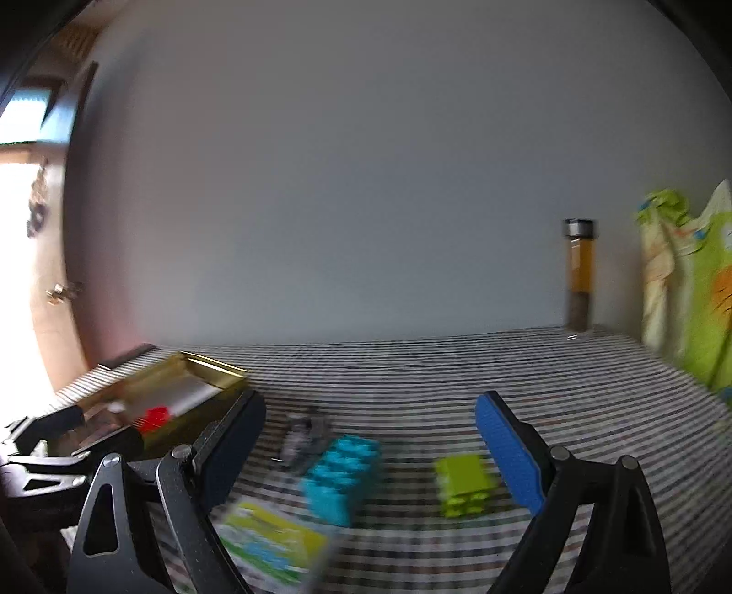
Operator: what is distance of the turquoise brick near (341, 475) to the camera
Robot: 164 millimetres.
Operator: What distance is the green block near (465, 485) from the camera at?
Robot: 151 millimetres.
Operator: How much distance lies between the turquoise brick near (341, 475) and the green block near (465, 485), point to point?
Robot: 82 millimetres.
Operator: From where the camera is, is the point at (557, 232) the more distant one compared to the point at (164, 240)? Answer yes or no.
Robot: No.
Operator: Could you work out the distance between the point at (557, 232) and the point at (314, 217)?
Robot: 458 millimetres.
